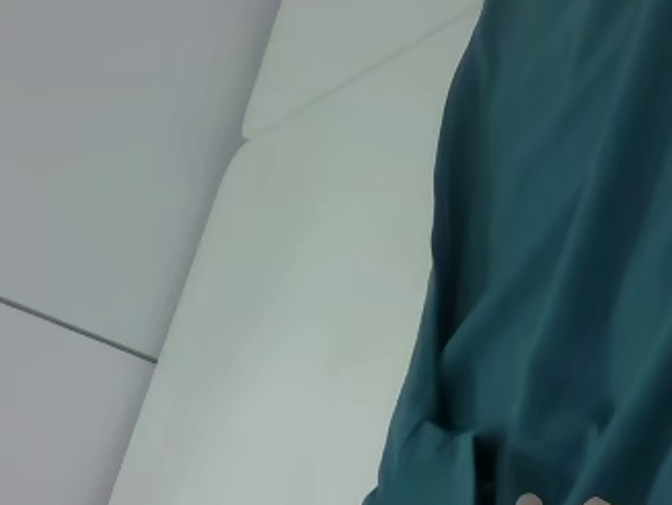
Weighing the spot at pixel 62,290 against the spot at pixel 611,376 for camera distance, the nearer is the spot at pixel 611,376.
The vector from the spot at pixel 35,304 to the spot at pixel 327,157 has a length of 27.9 cm.
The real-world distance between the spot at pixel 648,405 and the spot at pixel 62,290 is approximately 62.6 cm.
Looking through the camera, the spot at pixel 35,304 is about 93.5 cm away.
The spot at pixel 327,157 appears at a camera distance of 79.8 cm.
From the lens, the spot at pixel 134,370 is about 96.5 cm away.
